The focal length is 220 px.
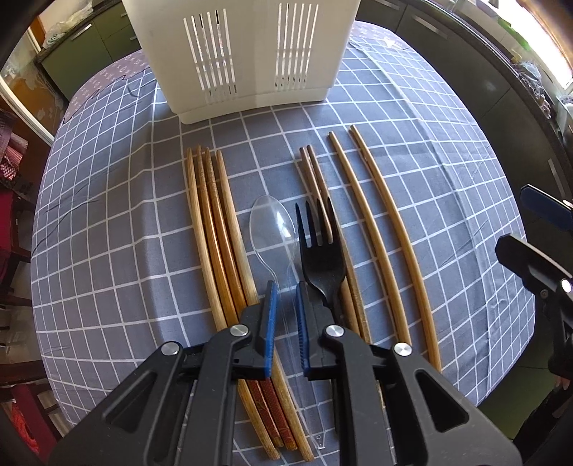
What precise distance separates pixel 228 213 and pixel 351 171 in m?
0.089

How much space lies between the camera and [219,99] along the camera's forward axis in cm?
14.0

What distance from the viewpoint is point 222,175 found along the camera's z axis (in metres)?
0.142

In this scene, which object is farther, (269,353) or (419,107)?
(419,107)

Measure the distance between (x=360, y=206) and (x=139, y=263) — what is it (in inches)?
6.24

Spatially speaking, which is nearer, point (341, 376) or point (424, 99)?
point (341, 376)

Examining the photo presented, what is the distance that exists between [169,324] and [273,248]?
8.5cm

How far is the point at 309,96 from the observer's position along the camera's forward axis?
160 millimetres

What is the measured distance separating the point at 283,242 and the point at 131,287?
0.112 meters

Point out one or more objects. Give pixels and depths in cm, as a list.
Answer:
- checked tablecloth (107, 222): 13.4 cm

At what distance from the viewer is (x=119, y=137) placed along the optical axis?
0.505ft

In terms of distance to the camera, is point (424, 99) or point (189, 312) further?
point (424, 99)

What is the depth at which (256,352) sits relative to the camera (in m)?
0.069

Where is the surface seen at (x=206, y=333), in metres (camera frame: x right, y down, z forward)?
(-0.048, 0.061, 0.120)

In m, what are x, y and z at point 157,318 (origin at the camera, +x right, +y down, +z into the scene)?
(-0.084, 0.055, 0.120)

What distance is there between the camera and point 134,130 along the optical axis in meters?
0.156

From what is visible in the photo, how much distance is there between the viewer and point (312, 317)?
8.8 cm

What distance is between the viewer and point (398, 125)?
16.9cm
